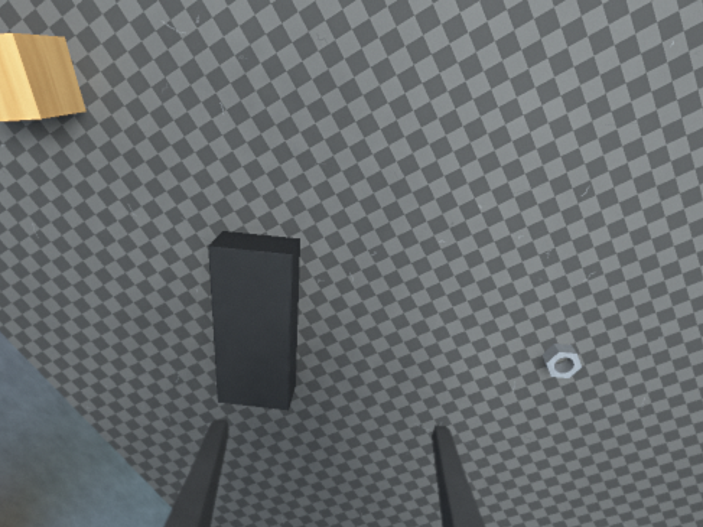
Q1. Relative to my gripper, is the cube @ (26,78) on the left or the right?
[A] left
[B] right
A1. A

Q2. Relative to my gripper, is the nut on the left or the right?
[A] left
[B] right
A2. B

Q3. Relative to my gripper, is the box @ (254,318) on the left or the right?
[A] left
[B] right
A3. A

Q4. Relative to my gripper, is the spot at (634,114) on the left or the right?
[A] left
[B] right
A4. B

Q5. Relative to my gripper, is the spot at (186,146) on the left or the right?
[A] left
[B] right
A5. A

Q6. Relative to my gripper, is the spot at (360,454) on the left or the right?
[A] right
[B] left
A6. A

Q7. How much does the wrist need to advance for the fingertips to be even with the nut?
[A] 14.1cm
[B] 10.0cm
[C] 7.1cm
[D] 19.8cm
A7. B

Q8. Along the approach axis only, how far from the fingertips to the box @ (254,318)?
[A] 108.4cm
[B] 10.3cm
[C] 22.5cm
[D] 49.4cm
A8. B

